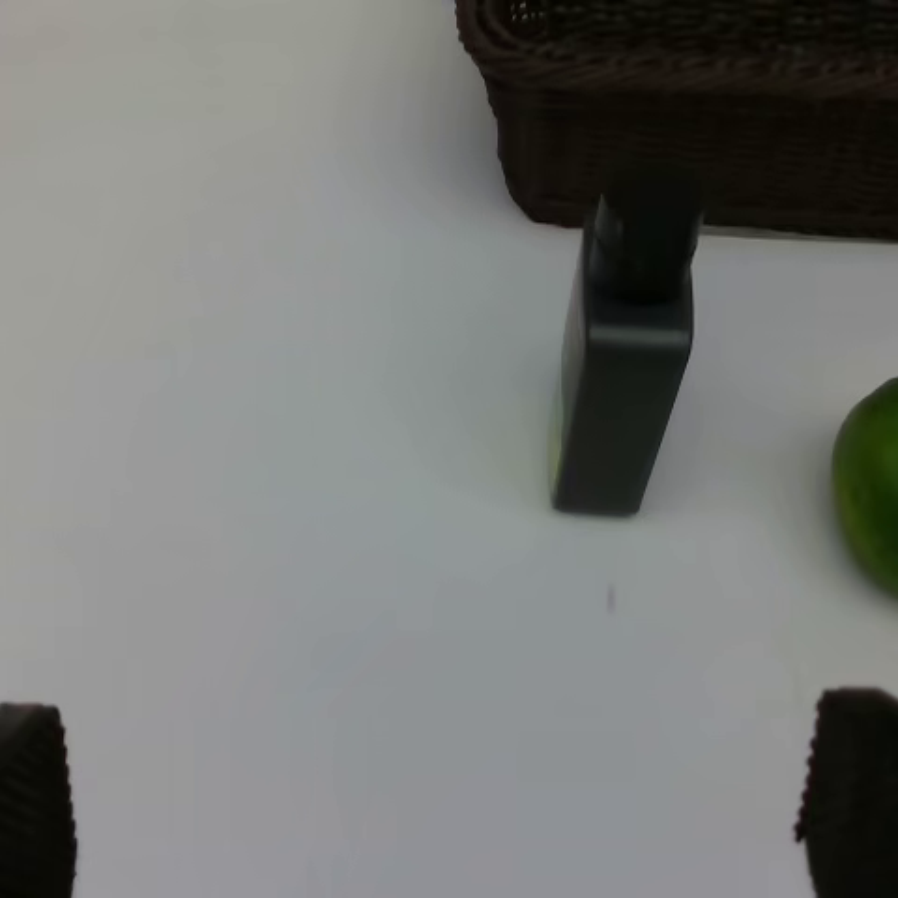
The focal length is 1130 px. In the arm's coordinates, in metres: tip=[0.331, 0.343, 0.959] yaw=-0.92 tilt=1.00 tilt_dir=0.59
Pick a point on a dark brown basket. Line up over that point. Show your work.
Dark brown basket: pixel (771, 131)
Going straight down, the gripper lands: below the image
Gap right in the image: about 0.166 m
Gap up in the image: about 0.320 m
Image right, in the arm's axes = (cos(yaw), sin(yaw)) = (cos(-0.92), sin(-0.92)) = (0.606, -0.796)
Image up, in the arm's axes = (-sin(yaw), cos(yaw)) = (0.796, 0.606)
Move = gap right * image right + gap up * image up = 0.166 * (0.606, -0.796) + 0.320 * (0.796, 0.606) = (0.355, 0.062) m
New position = tip + move = (0.331, 0.343) + (0.355, 0.062) = (0.686, 0.405) m
Distance to move = sqrt(0.355^2 + 0.062^2) = 0.360 m
Lined up already (within 0.02 m)? 0.360 >= 0.02, so no
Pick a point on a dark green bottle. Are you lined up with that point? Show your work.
Dark green bottle: pixel (622, 384)
Going straight down, the gripper lands: below the image
Gap right in the image: about 0.083 m
Gap up in the image: about 0.175 m
Image right, in the arm's axes = (cos(yaw), sin(yaw)) = (cos(-0.92), sin(-0.92)) = (0.606, -0.796)
Image up, in the arm's axes = (-sin(yaw), cos(yaw)) = (0.796, 0.606)
Move = gap right * image right + gap up * image up = 0.083 * (0.606, -0.796) + 0.175 * (0.796, 0.606) = (0.190, 0.040) m
New position = tip + move = (0.331, 0.343) + (0.190, 0.040) = (0.521, 0.383) m
Distance to move = sqrt(0.190^2 + 0.040^2) = 0.194 m
Lined up (within 0.02 m)? 0.194 >= 0.02, so no
